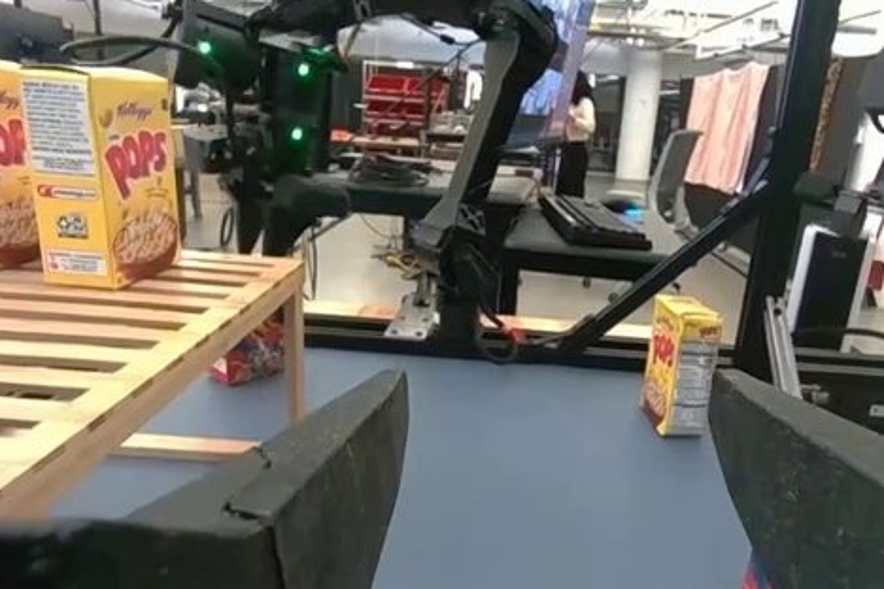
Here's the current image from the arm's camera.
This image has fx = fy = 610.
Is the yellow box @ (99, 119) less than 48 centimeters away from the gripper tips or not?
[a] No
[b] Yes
b
